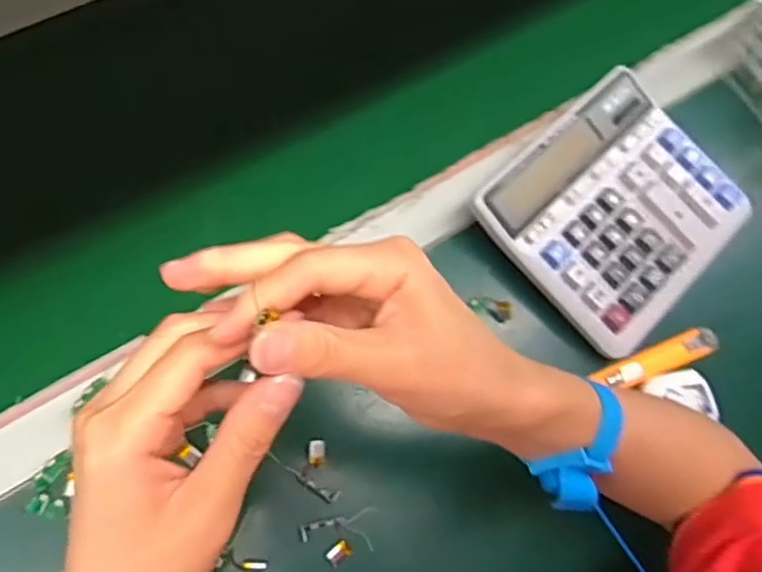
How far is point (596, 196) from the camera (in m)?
0.449
